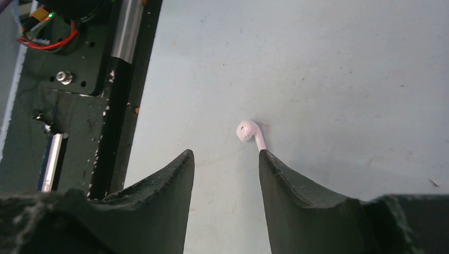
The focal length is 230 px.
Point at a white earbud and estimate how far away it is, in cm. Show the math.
Position in the image: (248, 129)
Opposite edges: (240, 139), (261, 133)
Apparent span = √((261 - 240)² + (139 - 133)²) = 22 px
Real span ≈ 1.8 cm
Distance = focal length · real span / apparent span = 230 · 1.8 / 22 = 18.8 cm
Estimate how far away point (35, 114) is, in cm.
24.1
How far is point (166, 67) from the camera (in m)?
0.22
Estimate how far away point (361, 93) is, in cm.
17.6
